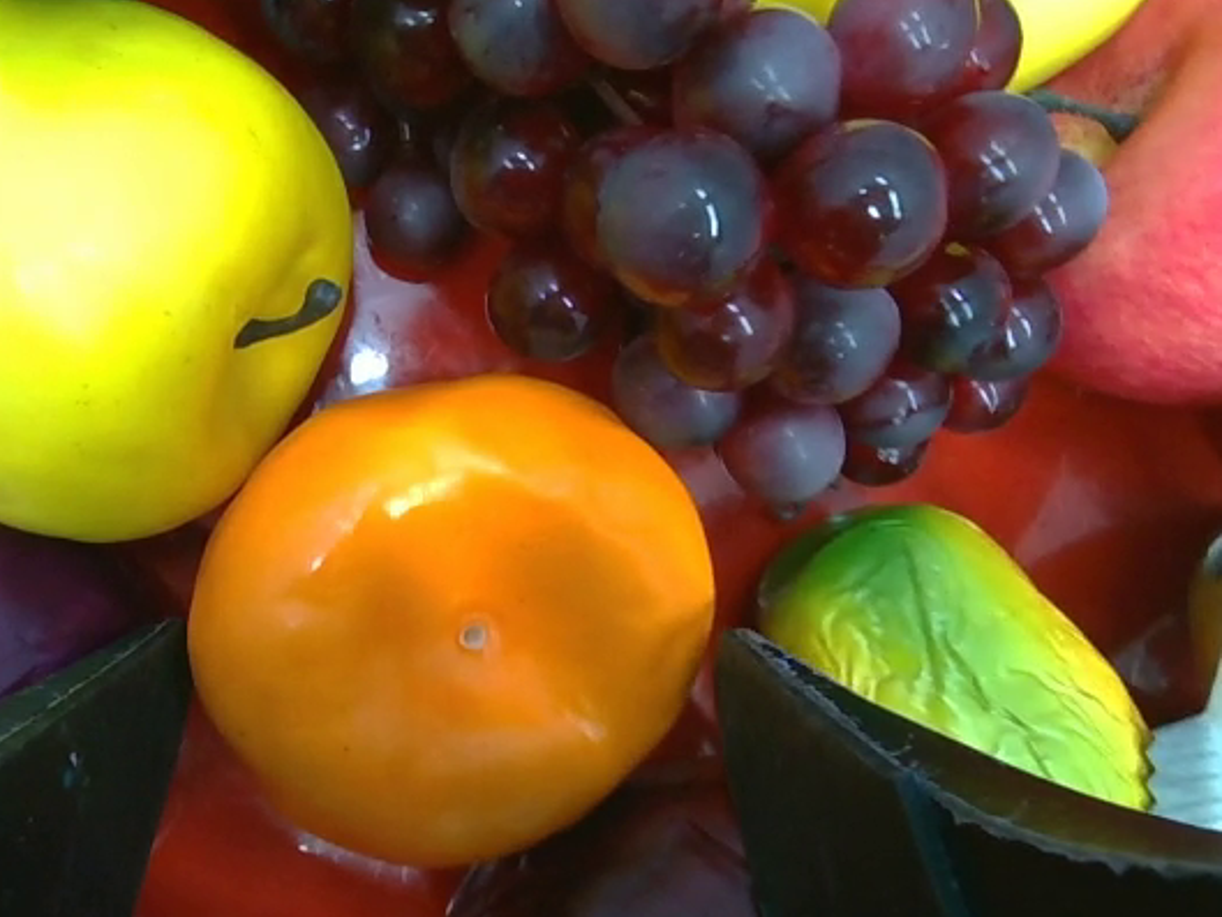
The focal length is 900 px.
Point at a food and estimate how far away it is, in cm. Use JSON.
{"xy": [58, 264], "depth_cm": 10.8}
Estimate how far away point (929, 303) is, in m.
0.141
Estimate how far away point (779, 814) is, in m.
0.113
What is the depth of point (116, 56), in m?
0.110
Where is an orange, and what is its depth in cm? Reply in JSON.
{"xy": [453, 604], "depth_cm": 12.0}
